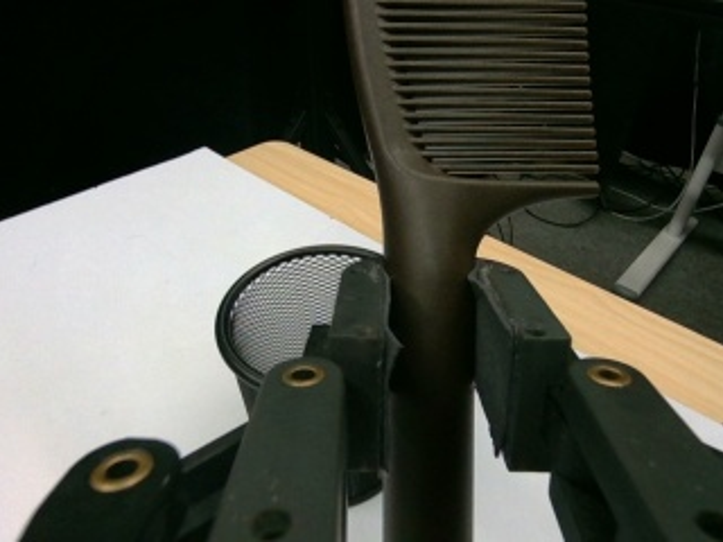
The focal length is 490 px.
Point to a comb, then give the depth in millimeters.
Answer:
(441,226), 95 millimeters

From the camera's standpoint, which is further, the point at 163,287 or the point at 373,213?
the point at 373,213

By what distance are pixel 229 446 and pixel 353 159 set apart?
157.0cm

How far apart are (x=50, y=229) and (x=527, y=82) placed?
44.3 cm

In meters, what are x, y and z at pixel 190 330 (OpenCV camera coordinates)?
(-0.115, 0.040, 0.338)

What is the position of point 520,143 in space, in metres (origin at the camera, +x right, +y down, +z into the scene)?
(0.034, -0.027, 0.104)

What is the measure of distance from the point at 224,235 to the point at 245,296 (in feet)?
0.69

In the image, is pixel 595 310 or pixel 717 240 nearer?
pixel 595 310

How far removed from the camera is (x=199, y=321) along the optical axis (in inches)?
13.56

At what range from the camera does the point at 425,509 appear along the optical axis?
0.317ft

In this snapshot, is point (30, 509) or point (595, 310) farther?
point (595, 310)

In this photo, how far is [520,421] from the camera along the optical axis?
0.248ft

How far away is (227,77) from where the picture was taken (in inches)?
43.62

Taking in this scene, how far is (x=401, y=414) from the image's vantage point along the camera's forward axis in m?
0.10

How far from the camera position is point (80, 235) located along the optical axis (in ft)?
1.39

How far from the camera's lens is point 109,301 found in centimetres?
36.1

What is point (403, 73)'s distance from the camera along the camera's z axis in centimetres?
10.1

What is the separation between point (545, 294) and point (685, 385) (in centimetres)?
11.5
